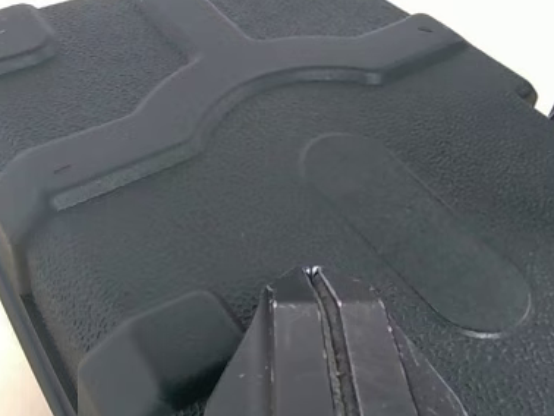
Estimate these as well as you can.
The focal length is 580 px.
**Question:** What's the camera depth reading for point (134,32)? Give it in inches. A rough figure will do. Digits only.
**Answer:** 7

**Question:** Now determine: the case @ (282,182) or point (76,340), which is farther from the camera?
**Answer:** case @ (282,182)

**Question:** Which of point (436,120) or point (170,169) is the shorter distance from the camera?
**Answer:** point (170,169)

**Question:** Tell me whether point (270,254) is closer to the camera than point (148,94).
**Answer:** yep

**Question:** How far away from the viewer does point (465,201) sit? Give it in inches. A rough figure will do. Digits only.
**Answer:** 5

